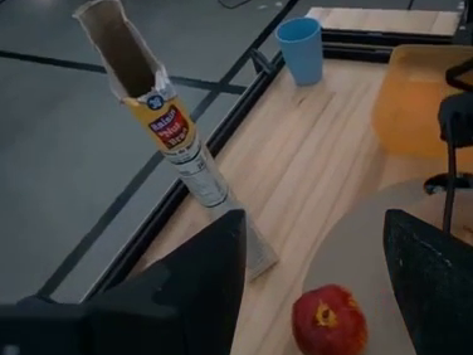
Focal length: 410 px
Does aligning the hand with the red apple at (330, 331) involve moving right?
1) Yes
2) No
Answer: 1)
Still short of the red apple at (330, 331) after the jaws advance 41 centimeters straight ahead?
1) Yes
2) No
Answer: 2)
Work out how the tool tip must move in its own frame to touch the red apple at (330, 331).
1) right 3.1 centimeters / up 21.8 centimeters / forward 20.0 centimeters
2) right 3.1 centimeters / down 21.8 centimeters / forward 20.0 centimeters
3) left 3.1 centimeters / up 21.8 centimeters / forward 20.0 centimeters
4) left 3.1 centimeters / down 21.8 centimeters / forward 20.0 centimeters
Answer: 2)
